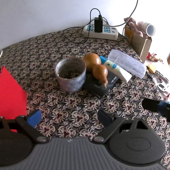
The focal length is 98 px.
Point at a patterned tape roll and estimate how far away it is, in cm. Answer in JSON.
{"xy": [71, 74], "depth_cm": 30.8}
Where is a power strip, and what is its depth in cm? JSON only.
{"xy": [100, 35], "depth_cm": 39.1}
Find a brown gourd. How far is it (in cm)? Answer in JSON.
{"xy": [96, 68], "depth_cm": 24.2}
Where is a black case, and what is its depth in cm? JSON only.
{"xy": [100, 85], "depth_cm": 24.8}
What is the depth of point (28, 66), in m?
0.361
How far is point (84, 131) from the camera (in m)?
0.211
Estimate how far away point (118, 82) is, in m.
0.272
